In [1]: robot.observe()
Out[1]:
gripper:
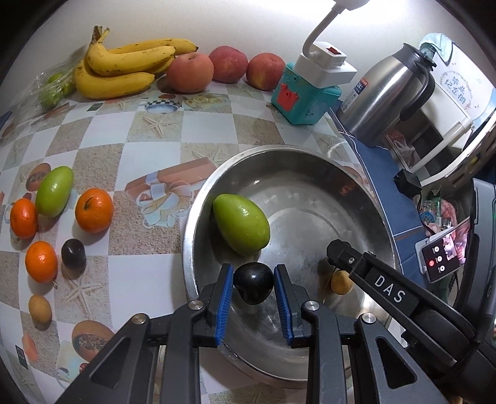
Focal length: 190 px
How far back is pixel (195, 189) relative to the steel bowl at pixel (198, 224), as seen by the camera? 4.4 centimetres
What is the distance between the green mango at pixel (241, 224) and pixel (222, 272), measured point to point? 4.2 centimetres
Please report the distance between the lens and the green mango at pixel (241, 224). 13.8 centimetres
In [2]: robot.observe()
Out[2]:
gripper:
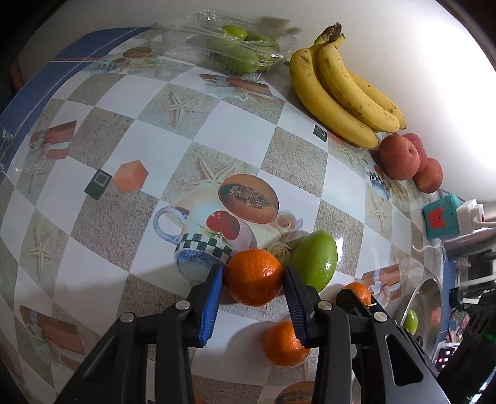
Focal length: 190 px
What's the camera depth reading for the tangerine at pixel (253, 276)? 10.9 centimetres
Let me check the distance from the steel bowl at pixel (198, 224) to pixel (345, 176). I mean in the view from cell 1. 18.2 centimetres
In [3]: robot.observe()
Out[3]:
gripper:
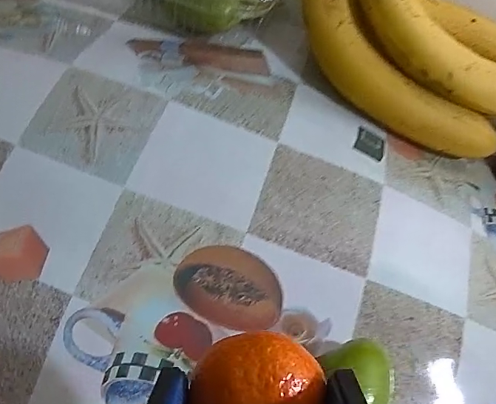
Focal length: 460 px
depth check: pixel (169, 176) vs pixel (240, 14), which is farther pixel (240, 14)
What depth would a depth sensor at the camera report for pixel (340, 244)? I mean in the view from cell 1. 15.8 centimetres
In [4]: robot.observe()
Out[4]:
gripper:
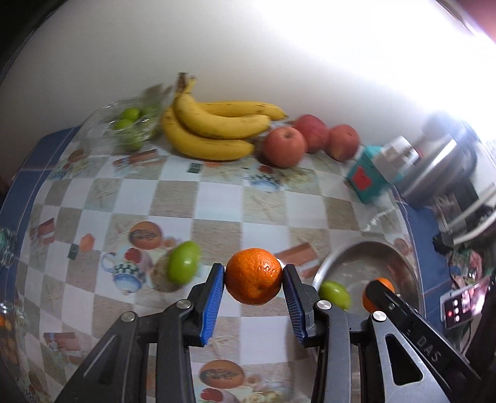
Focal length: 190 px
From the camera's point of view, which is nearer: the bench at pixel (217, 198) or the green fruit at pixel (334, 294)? the green fruit
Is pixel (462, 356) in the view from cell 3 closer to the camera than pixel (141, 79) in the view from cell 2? no
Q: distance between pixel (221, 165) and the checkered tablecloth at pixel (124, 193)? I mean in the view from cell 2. 8.7 centimetres
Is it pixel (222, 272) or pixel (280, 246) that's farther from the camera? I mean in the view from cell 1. pixel (280, 246)
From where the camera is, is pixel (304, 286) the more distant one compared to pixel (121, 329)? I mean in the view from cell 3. yes
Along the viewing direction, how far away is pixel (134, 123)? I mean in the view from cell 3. 24.6 centimetres
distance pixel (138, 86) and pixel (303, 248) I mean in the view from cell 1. 31.3 centimetres
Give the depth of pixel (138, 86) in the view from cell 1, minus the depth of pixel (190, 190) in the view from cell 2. 4.6 centimetres
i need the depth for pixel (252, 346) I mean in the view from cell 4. 18.9 centimetres
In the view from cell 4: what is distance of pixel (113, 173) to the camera 26.2 centimetres
